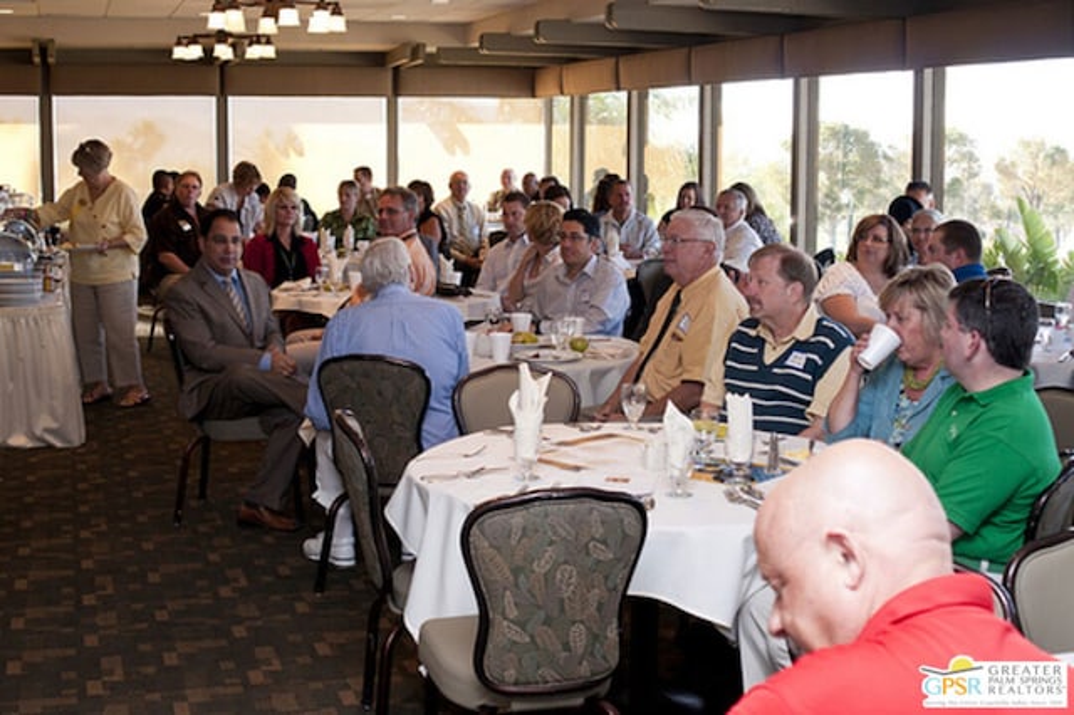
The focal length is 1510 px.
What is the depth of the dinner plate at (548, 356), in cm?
696.5
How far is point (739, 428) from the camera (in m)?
4.320
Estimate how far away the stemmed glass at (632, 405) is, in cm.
493.6
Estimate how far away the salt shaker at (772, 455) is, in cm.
440.2
